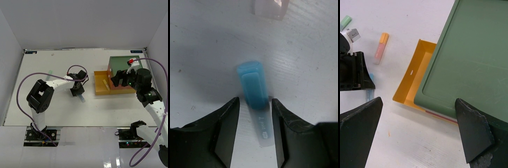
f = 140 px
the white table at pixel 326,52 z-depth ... 12.8 centimetres
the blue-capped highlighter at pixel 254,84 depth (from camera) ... 12.4 centimetres
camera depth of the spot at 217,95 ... 14.7 centimetres
